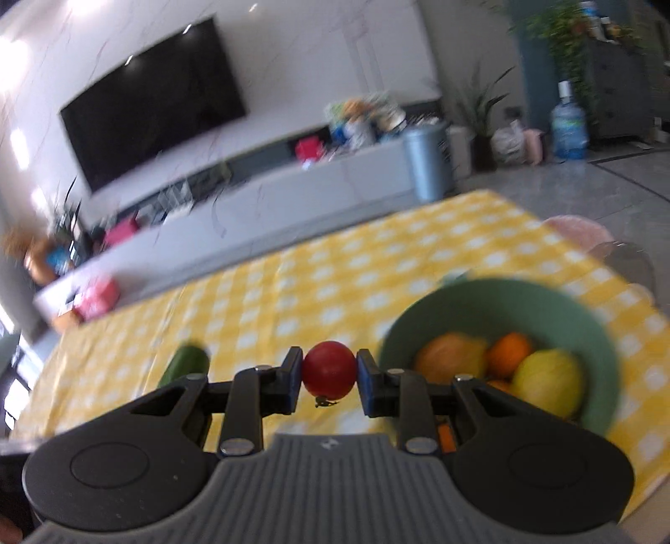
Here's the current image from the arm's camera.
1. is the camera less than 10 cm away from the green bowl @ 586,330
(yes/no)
No.
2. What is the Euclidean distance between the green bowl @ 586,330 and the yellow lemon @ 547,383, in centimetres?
6.6 cm.
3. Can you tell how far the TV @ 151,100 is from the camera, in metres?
1.420 m.
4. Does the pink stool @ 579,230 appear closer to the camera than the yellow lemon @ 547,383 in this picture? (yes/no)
No.
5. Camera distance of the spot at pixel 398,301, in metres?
0.399 m.
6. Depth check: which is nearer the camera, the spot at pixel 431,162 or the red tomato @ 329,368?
The red tomato @ 329,368.
